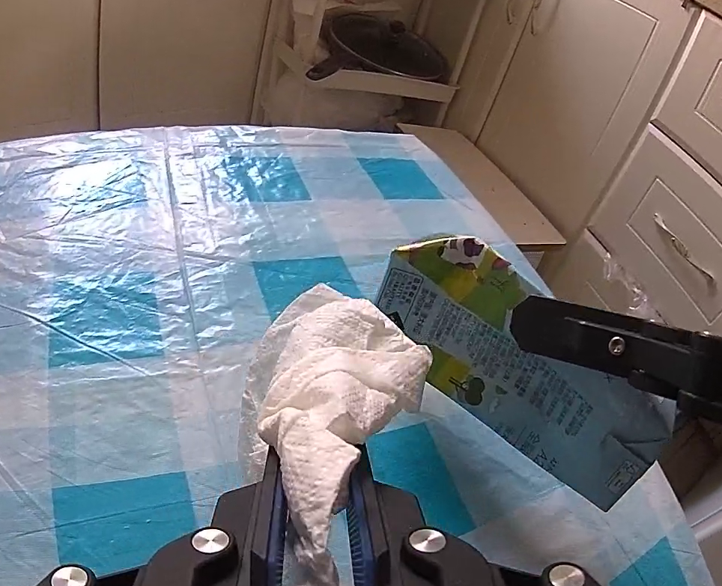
Between the blue-and-white checked table seen at [14, 313] and the black pan seen at [381, 48], what's the distance?

91.7 cm

How far is the crumpled white paper towel seen at [344, 373] from the carton seen at [471, 328]?

7.1 cm

Which of the crumpled white paper towel seen at [344, 373] and the carton seen at [471, 328] is at the front, depth-wise?

The crumpled white paper towel

The point at [225, 283] to the point at [523, 229], how far?

62.0 cm

